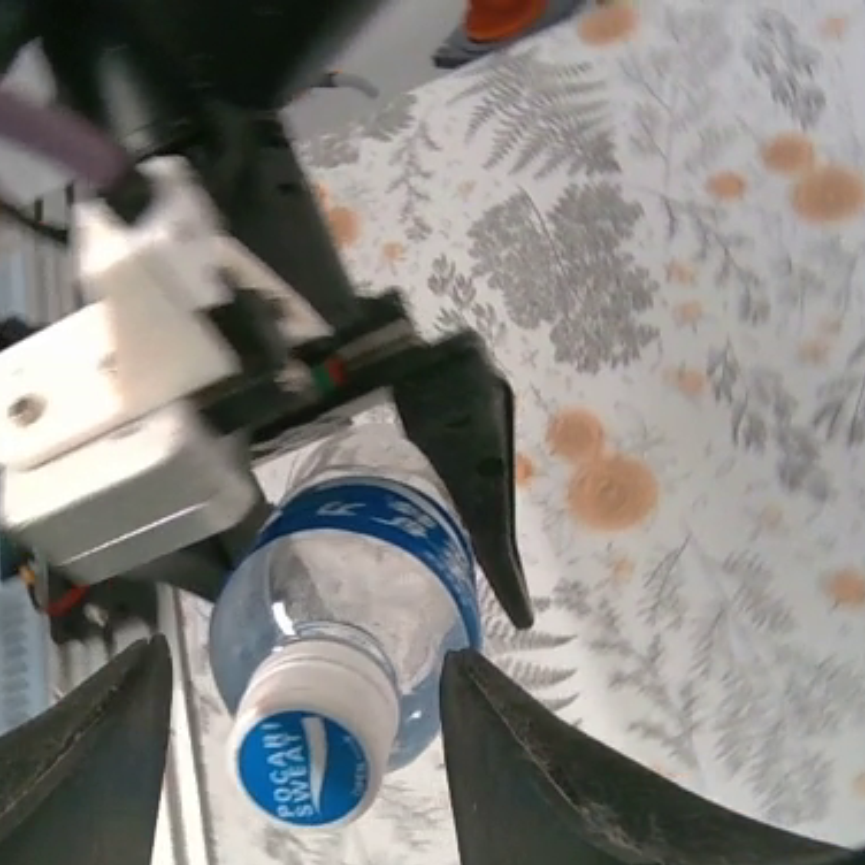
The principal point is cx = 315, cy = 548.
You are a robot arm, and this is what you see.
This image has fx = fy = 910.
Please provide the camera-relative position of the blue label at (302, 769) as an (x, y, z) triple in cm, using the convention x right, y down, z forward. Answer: [-0.2, 4.1, 16.6]
